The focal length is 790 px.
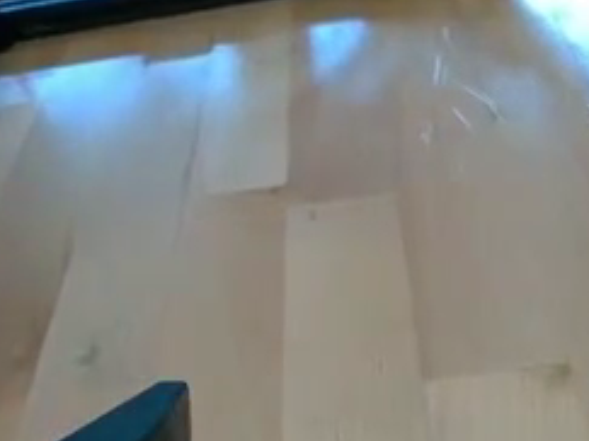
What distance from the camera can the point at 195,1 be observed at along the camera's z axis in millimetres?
488

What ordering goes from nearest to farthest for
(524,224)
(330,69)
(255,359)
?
(255,359), (524,224), (330,69)

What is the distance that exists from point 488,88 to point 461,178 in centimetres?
6.9

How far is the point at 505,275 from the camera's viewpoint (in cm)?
28.0

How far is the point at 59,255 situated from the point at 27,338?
46 millimetres

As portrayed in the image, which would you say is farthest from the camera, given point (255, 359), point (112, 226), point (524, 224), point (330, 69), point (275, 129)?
point (330, 69)

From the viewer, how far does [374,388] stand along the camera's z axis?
25.2 centimetres

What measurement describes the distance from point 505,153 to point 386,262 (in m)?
0.079

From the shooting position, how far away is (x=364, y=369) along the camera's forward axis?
0.850ft

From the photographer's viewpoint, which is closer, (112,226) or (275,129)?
(112,226)

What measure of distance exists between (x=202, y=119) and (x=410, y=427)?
0.210m

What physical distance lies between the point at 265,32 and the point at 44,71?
0.131 m

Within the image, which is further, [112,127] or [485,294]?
[112,127]

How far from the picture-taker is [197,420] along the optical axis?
10.06 inches

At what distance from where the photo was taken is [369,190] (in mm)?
330

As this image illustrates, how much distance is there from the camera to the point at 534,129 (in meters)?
0.342

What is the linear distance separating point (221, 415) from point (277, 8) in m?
0.292

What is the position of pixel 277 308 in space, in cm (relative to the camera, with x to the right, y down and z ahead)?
(-0.6, 3.3, 28.7)

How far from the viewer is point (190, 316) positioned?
29.3cm

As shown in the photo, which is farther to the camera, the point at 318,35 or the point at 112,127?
the point at 318,35

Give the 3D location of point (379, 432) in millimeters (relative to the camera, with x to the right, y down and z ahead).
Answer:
(26, 66, 239)

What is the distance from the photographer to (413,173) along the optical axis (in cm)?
33.4

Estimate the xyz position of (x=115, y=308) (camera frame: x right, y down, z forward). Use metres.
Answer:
(-0.069, 0.034, 0.303)
